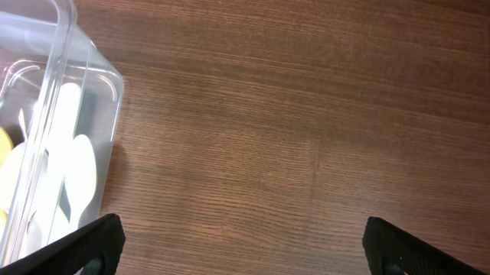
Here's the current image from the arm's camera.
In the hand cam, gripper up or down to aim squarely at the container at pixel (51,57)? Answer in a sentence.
For the jaws to point directly at the container, the camera frame direction is up.
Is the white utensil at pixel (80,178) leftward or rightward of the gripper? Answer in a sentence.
Relative to my fingers, the white utensil at pixel (80,178) is on my left.
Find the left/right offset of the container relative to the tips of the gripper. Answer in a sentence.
Centering the tool tip on the container calls for a sideways translation of 10.3 cm to the left.
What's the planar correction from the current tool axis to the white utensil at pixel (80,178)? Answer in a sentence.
The gripper should go 13.1 cm to the left and 4.2 cm down.
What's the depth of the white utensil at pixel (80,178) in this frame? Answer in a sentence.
The camera depth at the white utensil at pixel (80,178) is 19.9 cm.
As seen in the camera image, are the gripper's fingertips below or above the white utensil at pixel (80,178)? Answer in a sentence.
The gripper's fingertips appear below the white utensil at pixel (80,178) in the camera image.
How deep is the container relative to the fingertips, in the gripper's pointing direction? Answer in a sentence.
In the gripper's forward direction, the gap from the tips to the container measures 6.5 cm.
